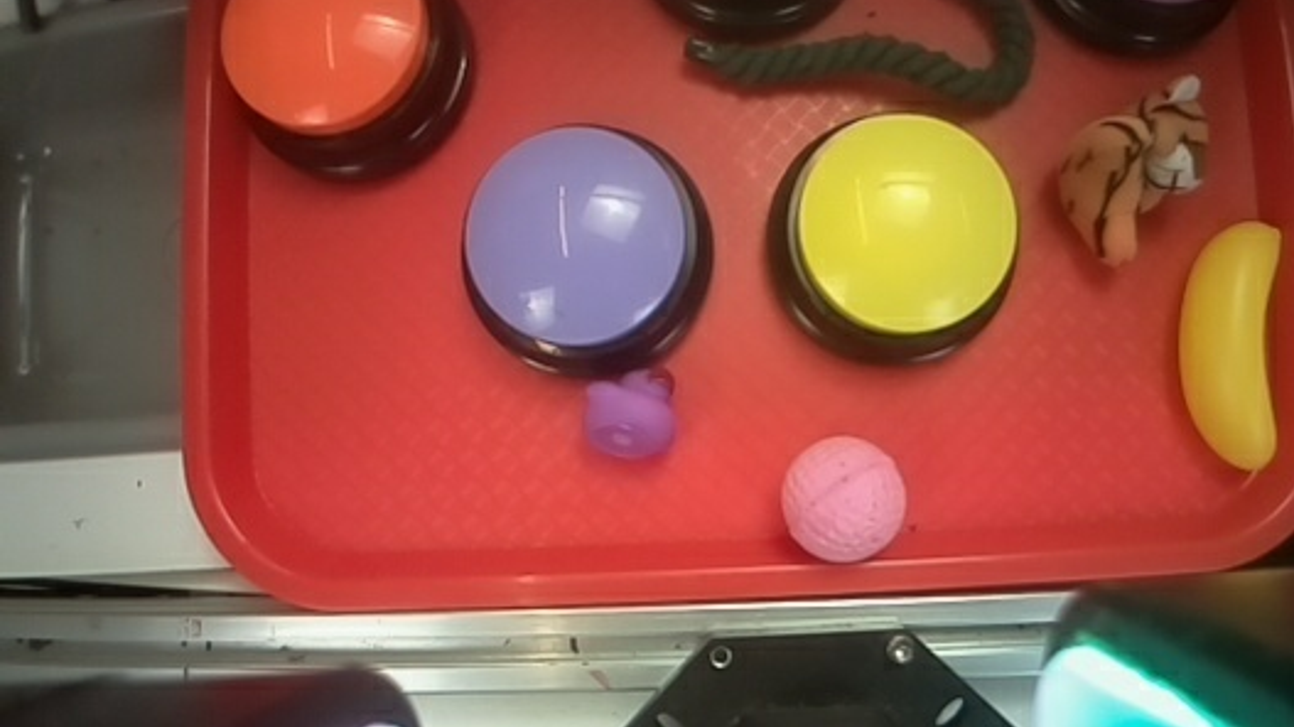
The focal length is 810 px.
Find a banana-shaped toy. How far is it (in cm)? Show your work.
Location: (1228, 342)
Edges: (1225, 462), (1231, 226)
Span in the image = sqrt((1231 - 1225)**2 + (462 - 226)**2) = 236 px
Physical span ~ 8.6 cm
Depth = focal length * physical span / span in the image = 810 * 8.6 / 236 = 29.5 cm
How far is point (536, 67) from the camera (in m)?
0.300
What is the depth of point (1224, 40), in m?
0.302
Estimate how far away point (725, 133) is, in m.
0.298
